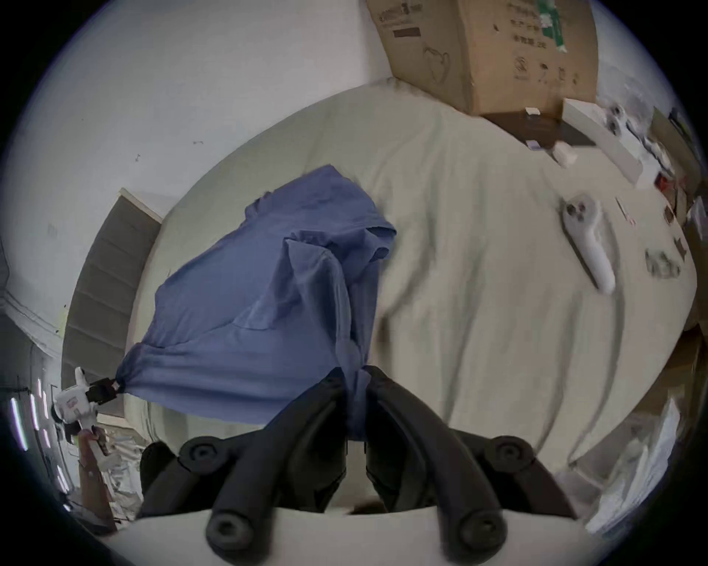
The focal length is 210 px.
Query: In this picture, how far from the camera is the point at (216,155)? Answer in a sentence.
Result: Looking through the camera, the point at (216,155) is about 75.9 centimeters away.
Query: The point at (492,408) — depth? Answer in a sentence.
Result: Along the camera's viewing axis, the point at (492,408) is 13.9 centimeters out.
Query: camera to the point at (261,142) distance pls
Answer in a sentence.
Result: From where the picture was taken, the point at (261,142) is about 61.9 centimeters away.
Query: Is the camera more than 10 centimeters away from the point at (388,409)? (Y/N)
Result: N
